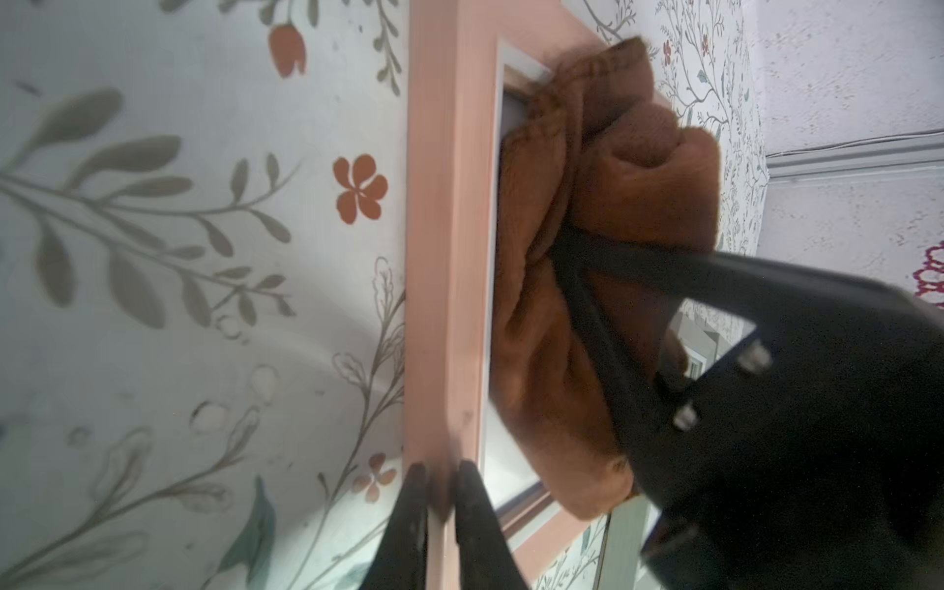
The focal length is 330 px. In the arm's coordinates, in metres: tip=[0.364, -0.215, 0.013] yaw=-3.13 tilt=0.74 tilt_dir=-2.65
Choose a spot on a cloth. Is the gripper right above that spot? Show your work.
Cloth: pixel (613, 179)
Where the gripper would land: (418, 451)
Offset right in the picture ≈ 0.048 m
Offset up in the picture ≈ 0.080 m
Picture right, in the arm's axes = (cos(yaw), sin(yaw)) = (cos(-3.13), sin(-3.13)) = (-1.000, -0.012)
Picture up, in the arm's axes = (-sin(yaw), cos(yaw)) = (0.012, -1.000)
Move = offset right * picture right + offset up * picture up = 0.048 * (-1.000, -0.012) + 0.080 * (0.012, -1.000) = (-0.047, -0.081) m
Target = tip + move = (0.364, -0.215) + (-0.047, -0.081) = (0.317, -0.296) m
Length of the move = sqrt((-0.047)^2 + (-0.081)^2) = 0.094 m
Lined up (within 0.02 m)? 0.094 >= 0.02, so no
